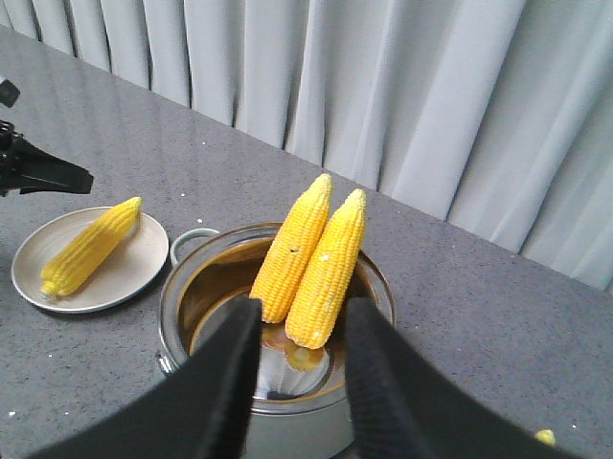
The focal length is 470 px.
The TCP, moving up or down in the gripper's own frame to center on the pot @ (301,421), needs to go 23 centimeters down.
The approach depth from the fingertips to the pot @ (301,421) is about 20 centimeters.
